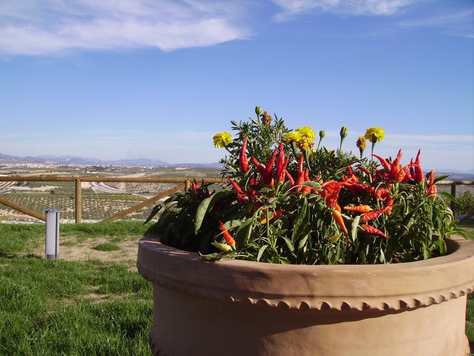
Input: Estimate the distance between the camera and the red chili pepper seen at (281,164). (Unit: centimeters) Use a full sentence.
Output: From the look of it, the red chili pepper seen at (281,164) is 119.6 centimeters from the camera.
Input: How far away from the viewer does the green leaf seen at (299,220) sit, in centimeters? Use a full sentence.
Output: From the lens, the green leaf seen at (299,220) is about 112.7 centimeters away.
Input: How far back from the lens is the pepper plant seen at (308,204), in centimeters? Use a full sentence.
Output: The depth of the pepper plant seen at (308,204) is 113.0 centimeters.
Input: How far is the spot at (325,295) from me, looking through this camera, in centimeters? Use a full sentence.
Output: Measured from the camera, the spot at (325,295) is 102.3 centimeters away.
